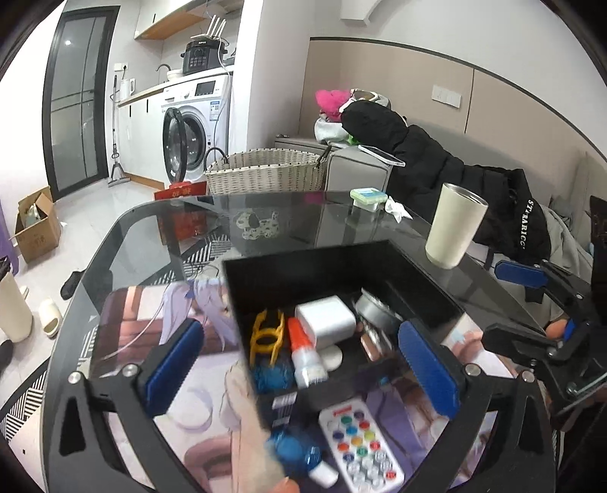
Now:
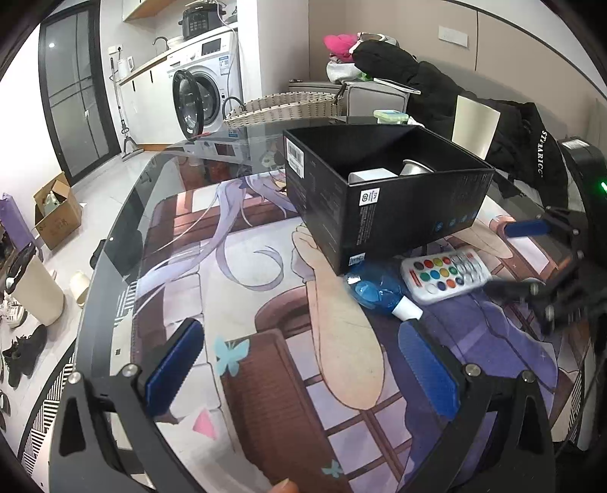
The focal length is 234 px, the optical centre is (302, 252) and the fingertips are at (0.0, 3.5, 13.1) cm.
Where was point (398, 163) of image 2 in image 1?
[355, 289]
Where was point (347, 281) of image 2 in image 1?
[269, 438]
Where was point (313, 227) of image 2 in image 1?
[247, 370]
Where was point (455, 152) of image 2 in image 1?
[428, 287]
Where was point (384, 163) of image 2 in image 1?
[340, 288]
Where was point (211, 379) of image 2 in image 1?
out of view
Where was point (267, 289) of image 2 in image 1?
[195, 432]
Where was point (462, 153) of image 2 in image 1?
[436, 290]
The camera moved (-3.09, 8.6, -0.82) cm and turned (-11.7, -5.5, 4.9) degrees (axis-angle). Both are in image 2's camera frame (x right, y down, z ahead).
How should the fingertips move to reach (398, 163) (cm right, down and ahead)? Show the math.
Match in image 1: (355, 289)
Lens distortion: too large to triangulate
Depth by eye: about 25.7 cm
Right of the camera: about 11.9 cm
Down from the camera: about -11.0 cm
Offset = (right, down, depth) - fingertips = (11.9, -11.0, 25.7) - (0.0, 3.5, 13.1) = (11.9, -14.5, 12.6) cm
Is that point where the fingertips would close? no
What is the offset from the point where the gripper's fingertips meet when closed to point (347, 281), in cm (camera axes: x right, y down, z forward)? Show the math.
Match in image 1: (269, 438)
Lens distortion: too large to triangulate
Depth by eye: about 15.4 cm
Right of the camera = (x - centre x) * depth / focal length = (347 - 302) * 15.4 / 234 = 3.0 cm
Down from the camera = (y - centre y) * depth / focal length = (281 - 252) * 15.4 / 234 = 1.9 cm
Offset = (right, down, depth) - fingertips = (3.0, 1.9, 15.4) - (0.0, 3.5, 13.1) = (3.0, -1.6, 2.3) cm
Is that point where the fingertips would close? no
